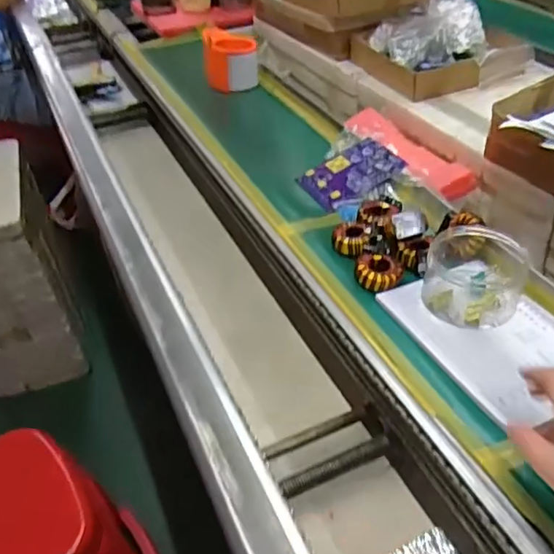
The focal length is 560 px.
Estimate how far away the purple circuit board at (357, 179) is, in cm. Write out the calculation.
Endpoints: (313, 199), (391, 150)
Real size ≈ 12.4 cm
Size in pixels = sqrt((391 - 313)^2 + (199 - 150)^2) = 92 px
Depth = focal length * real size / size in pixels = 560 * 12.4 / 92 = 75.5 cm
